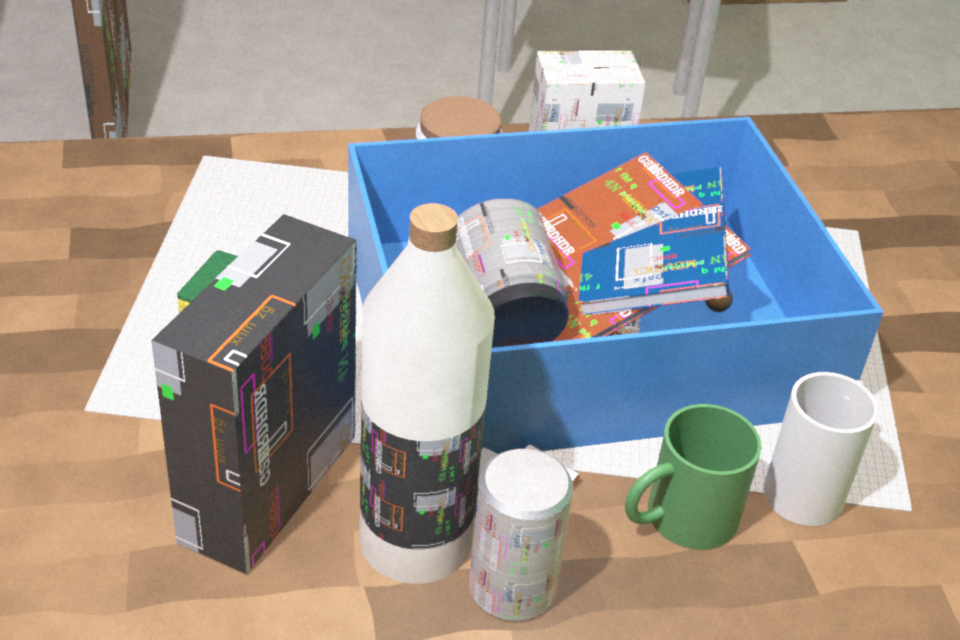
1. From the camera's viewpoint, is the bottle at pixel 423,405 closer in than the jar at pixel 514,270? (yes/no)
yes
2. From the camera's viewpoint, is the point at 630,167 closer in than the mug at pixel 693,491? (yes/no)
no
3. From the camera's viewpoint, is the can at pixel 519,533 closer in than the point at 504,444? (yes/no)
yes
4. From the camera's viewpoint, is the point at 714,445 closer in than the point at 586,120? (yes/no)
yes
5. From the camera's viewpoint, is the point at 514,530 closer in than the point at 490,51? (yes/no)
yes
